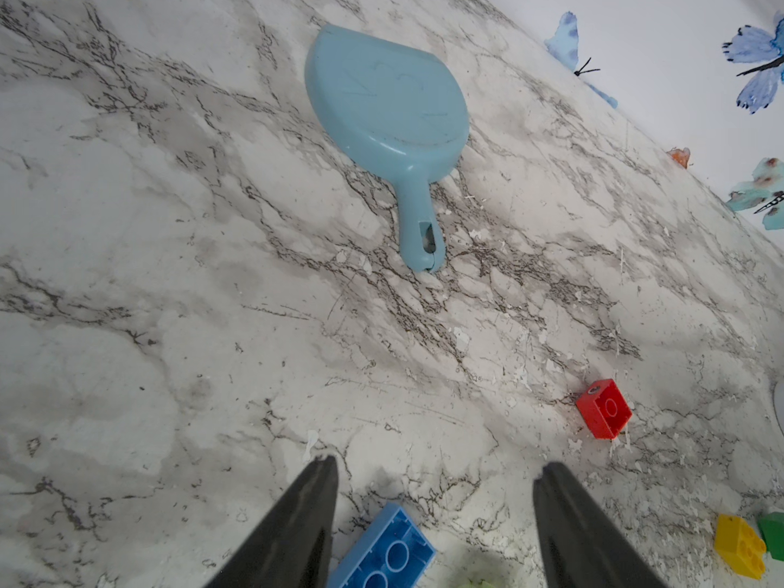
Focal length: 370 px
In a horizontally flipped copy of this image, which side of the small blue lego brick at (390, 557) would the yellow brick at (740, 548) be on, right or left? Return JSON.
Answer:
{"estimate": "left"}
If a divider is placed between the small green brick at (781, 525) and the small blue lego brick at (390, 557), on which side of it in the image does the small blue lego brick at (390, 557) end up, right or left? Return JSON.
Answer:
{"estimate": "left"}
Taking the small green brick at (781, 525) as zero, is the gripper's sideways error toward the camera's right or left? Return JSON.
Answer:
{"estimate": "left"}
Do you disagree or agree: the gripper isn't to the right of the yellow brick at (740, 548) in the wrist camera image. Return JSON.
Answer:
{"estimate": "agree"}
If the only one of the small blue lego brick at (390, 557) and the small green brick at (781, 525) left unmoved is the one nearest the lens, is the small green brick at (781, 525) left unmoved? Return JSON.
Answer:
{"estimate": "no"}
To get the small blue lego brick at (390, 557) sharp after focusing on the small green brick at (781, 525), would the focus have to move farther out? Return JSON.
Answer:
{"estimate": "no"}
